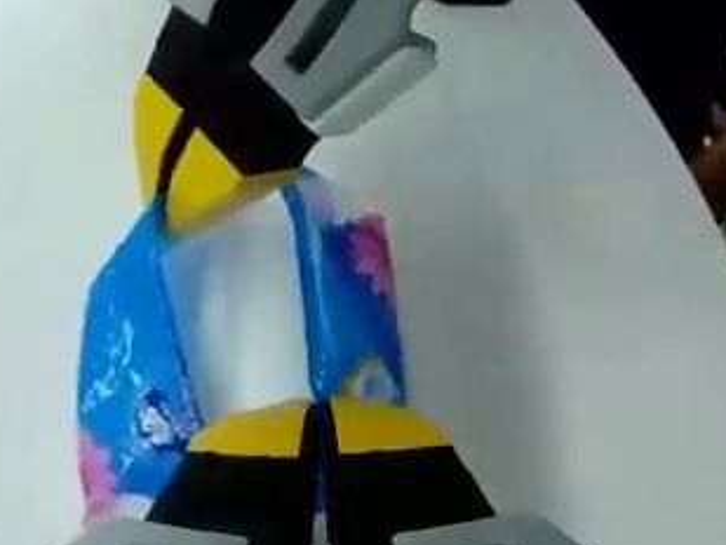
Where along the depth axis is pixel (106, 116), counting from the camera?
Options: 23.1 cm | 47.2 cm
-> 23.1 cm
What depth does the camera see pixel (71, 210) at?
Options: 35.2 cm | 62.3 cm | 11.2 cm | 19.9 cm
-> 19.9 cm
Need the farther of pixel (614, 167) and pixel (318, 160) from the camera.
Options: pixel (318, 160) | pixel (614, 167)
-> pixel (614, 167)
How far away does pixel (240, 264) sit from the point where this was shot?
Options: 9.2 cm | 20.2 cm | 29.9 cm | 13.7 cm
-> 20.2 cm
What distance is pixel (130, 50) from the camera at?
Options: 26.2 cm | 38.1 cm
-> 26.2 cm
